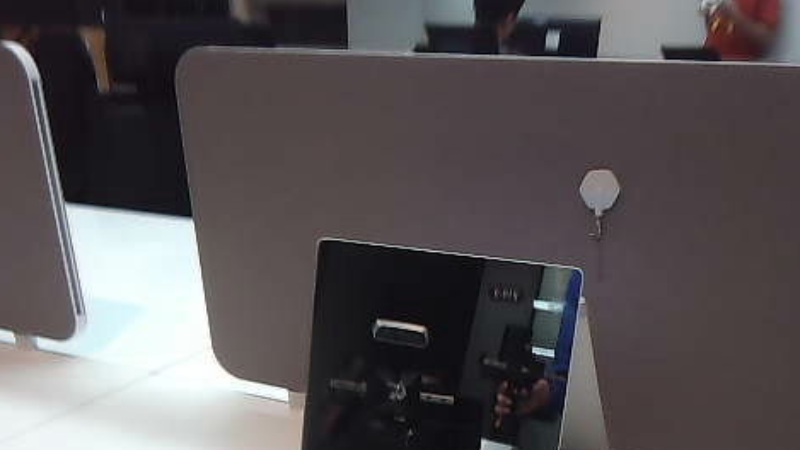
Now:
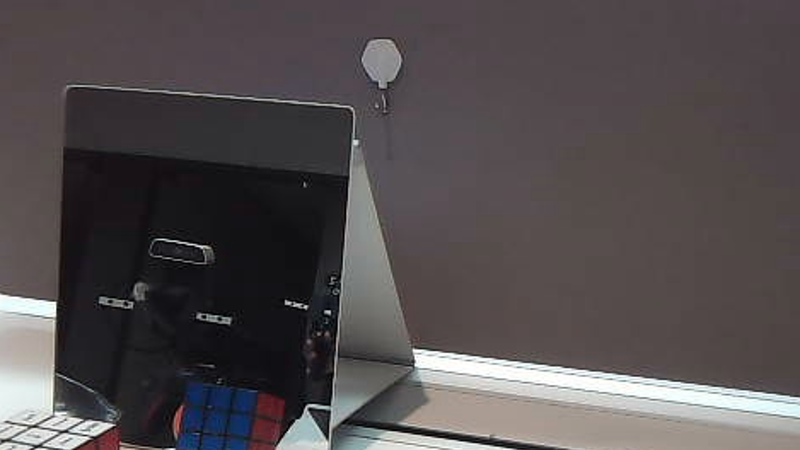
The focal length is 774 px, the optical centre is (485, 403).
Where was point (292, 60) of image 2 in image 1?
[513, 189]
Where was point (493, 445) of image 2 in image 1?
out of view
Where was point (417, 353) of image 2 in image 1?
out of view
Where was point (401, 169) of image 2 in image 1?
[612, 289]
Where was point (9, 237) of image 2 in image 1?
[250, 333]
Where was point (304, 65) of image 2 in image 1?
[524, 193]
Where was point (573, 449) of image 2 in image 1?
out of view
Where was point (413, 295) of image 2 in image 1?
[615, 405]
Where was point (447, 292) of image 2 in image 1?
[650, 404]
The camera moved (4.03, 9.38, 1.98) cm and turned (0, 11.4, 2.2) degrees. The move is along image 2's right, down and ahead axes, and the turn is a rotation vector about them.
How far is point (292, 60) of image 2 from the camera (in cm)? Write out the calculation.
Match in image 1: (513, 189)
Lens distortion: small
Without the rotation = (513, 189) rotated by (0, -11.4, -2.2) degrees = (349, 188)
Parallax in y = 188 - 60 = 128 px
Pixels from centre = 188 - 403 = -215 px
Depth = (focal length * move down - pixels from centre * move ahead) / parallax = (774 * 9.38 - (-215) * 1.98) / 128 = (7260.12 - (-425.7)) / 128 = 7685.82 / 128 = 60.0 cm
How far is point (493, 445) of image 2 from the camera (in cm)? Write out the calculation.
Match in image 1: out of view, so can't triangulate
Depth ~ 56.9 cm
